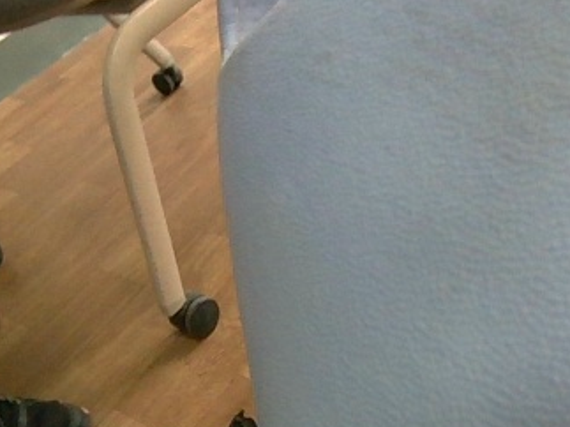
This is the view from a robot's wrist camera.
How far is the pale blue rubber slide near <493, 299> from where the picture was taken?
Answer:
6.2 centimetres
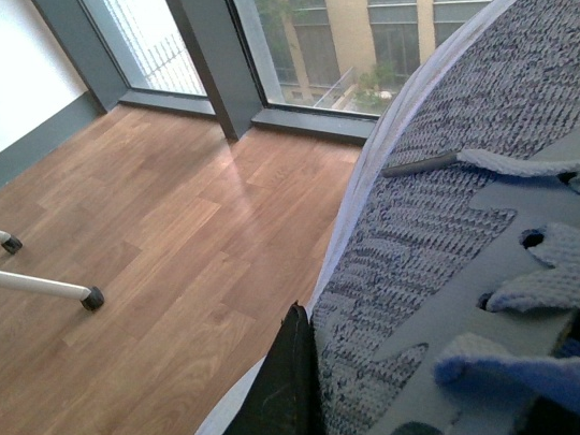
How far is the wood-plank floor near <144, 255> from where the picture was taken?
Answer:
113.8 centimetres
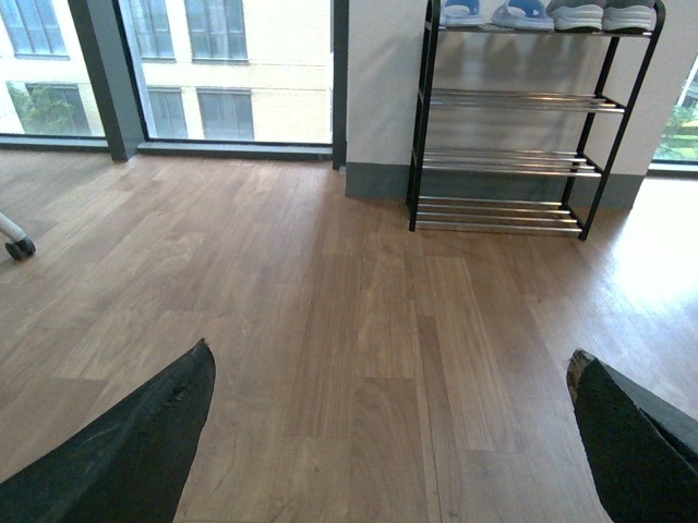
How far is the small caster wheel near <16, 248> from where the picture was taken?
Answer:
108.4 centimetres
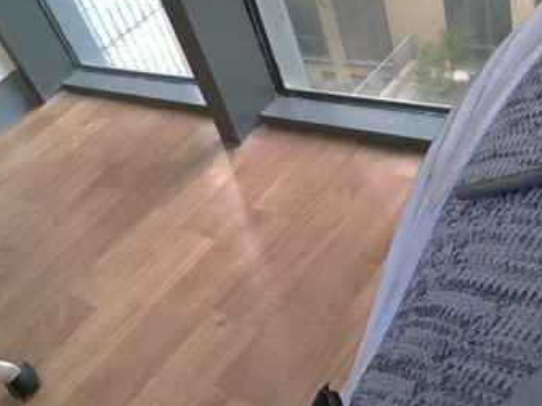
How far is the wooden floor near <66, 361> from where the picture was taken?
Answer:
108.1 centimetres
